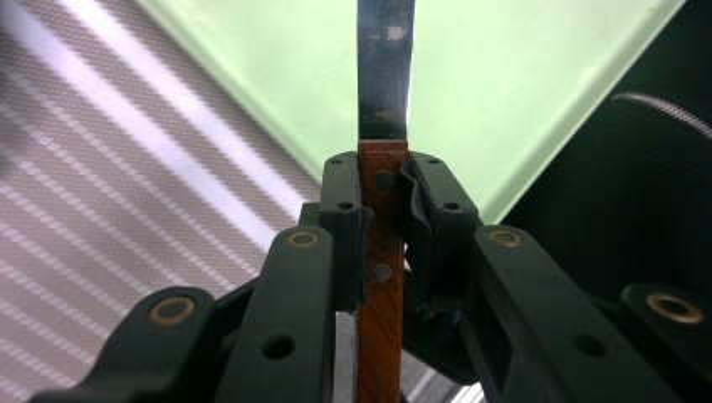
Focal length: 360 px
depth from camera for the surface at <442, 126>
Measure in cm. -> The camera is 21.0 centimetres from the surface at <442, 126>.
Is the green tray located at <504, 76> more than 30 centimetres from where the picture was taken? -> No
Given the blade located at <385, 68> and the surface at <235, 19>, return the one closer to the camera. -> The blade located at <385, 68> sits closer.
